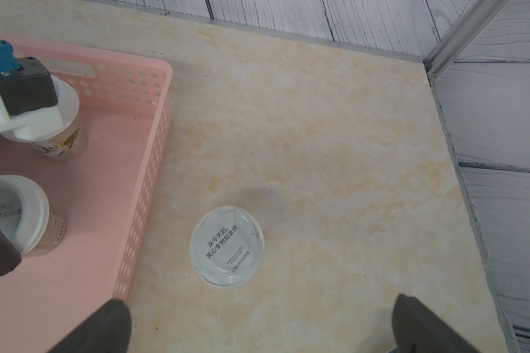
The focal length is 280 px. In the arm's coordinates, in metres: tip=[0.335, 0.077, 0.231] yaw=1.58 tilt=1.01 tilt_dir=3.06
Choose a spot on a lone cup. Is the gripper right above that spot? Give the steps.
Lone cup: at (227, 253)
Going straight down, the gripper lands at: (231, 313)
Offset right in the image ≈ -0.010 m
Offset up in the image ≈ 0.044 m
Image right, in the arm's axes = (cos(yaw), sin(yaw)) = (cos(1.58), sin(1.58)) = (-0.009, 1.000)
Image up, in the arm's axes = (-sin(yaw), cos(yaw)) = (-1.000, -0.009)
Move = offset right × image right + offset up × image up = -0.010 × (-0.009, 1.000) + 0.044 × (-1.000, -0.009) = (-0.044, -0.010) m
Goal = tip + move = (0.335, 0.077) + (-0.044, -0.010) = (0.291, 0.067) m
Length of the move = √((-0.044)² + (-0.010)²) = 0.045 m
Lined up (within 0.02 m)? 0.045 ≥ 0.02, so no
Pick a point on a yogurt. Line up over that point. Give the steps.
Yogurt: at (1, 211)
Going straight down, the gripper lands at: (231, 313)
Offset right in the image ≈ -0.192 m
Offset up in the image ≈ 0.062 m
Image right, in the arm's axes = (cos(yaw), sin(yaw)) = (cos(1.58), sin(1.58)) = (-0.009, 1.000)
Image up, in the arm's axes = (-sin(yaw), cos(yaw)) = (-1.000, -0.009)
Move = offset right × image right + offset up × image up = -0.192 × (-0.009, 1.000) + 0.062 × (-1.000, -0.009) = (-0.060, -0.193) m
Goal = tip + move = (0.335, 0.077) + (-0.060, -0.193) = (0.275, -0.116) m
Length of the move = √((-0.060)² + (-0.193)²) = 0.202 m
Lined up before moving (within 0.02 m)? 0.202 ≥ 0.02, so no
